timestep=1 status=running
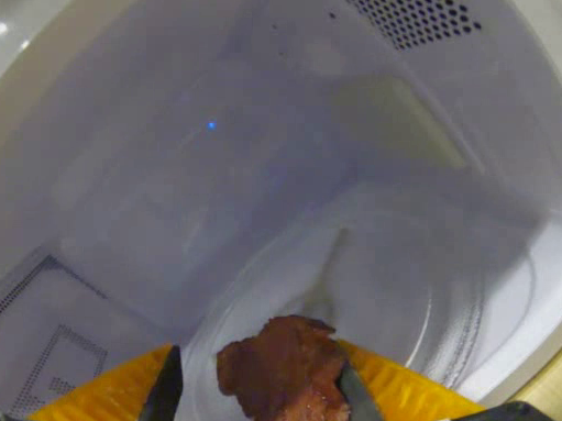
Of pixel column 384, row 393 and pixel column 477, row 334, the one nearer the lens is pixel column 384, row 393.
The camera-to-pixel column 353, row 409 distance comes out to 3.8 inches.
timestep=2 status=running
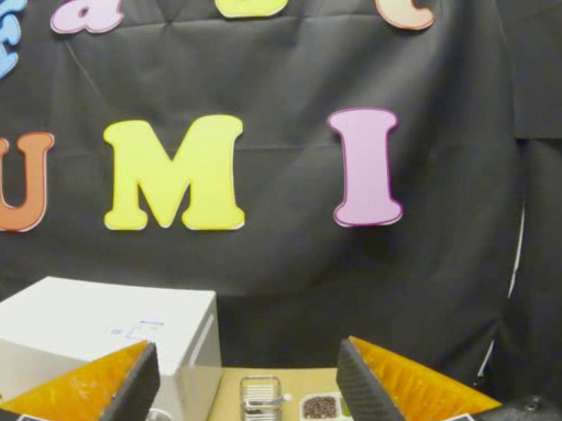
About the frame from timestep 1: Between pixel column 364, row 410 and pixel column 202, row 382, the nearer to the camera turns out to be pixel column 364, row 410.
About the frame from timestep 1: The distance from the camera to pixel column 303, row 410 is 4.0 inches.
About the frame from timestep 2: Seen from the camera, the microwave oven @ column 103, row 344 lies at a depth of 17.6 inches.
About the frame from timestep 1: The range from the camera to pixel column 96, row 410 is 3.0 inches.
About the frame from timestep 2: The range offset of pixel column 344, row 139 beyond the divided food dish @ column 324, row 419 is 10.0 inches.
